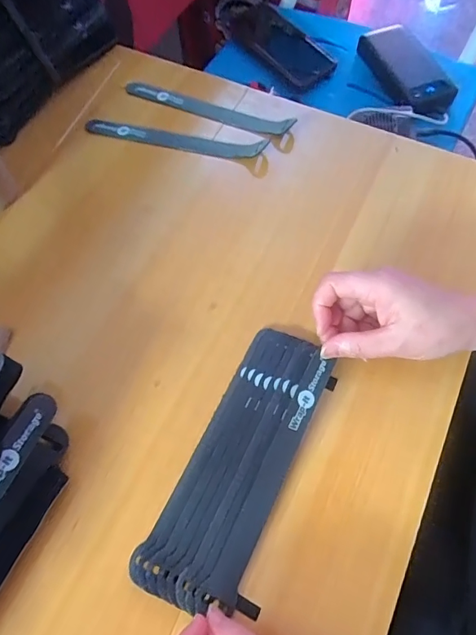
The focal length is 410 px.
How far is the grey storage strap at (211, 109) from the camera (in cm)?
45.6
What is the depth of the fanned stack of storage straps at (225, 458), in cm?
30.3
